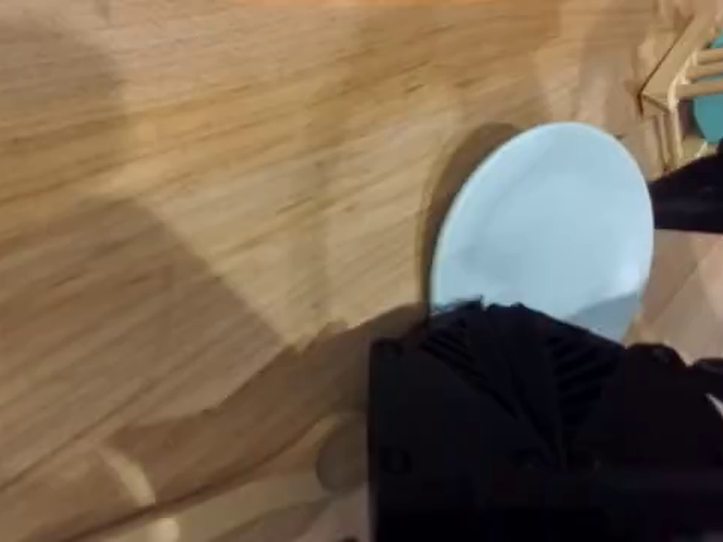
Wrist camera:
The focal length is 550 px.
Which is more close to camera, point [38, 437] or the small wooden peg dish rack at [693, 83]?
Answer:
point [38, 437]
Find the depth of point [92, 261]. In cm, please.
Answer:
about 11.8 centimeters
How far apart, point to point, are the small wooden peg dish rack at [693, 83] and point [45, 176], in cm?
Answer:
about 37.3 centimeters
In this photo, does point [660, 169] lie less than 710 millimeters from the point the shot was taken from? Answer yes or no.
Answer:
yes
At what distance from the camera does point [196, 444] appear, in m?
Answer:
about 0.138 meters
